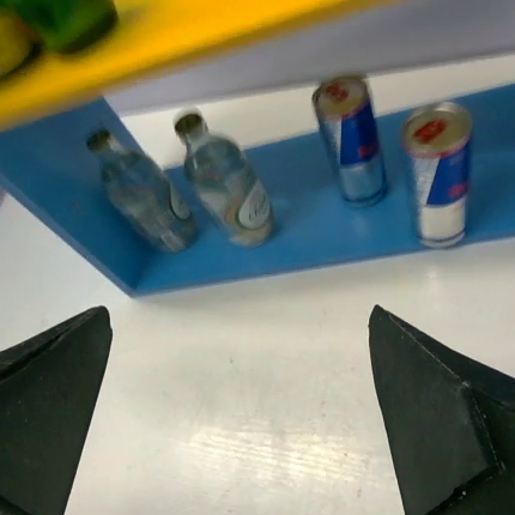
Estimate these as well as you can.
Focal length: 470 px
Is the gripper lined up with the green bottle at x=70, y=12 to within 50 mm?
A) Yes
B) No
B)
Operator check: the can at x=437, y=132 left or right of TCP?
A) left
B) right
B)
Along the tool's pointing axis, how far past the tip is the can at x=437, y=132?
A) 224 mm
B) 428 mm
C) 820 mm
D) 117 mm
A)
How far forward must the end effector still travel before its fingertips draw even with the green bottle at x=70, y=12?
A) 257 mm
B) 516 mm
C) 1040 mm
A)
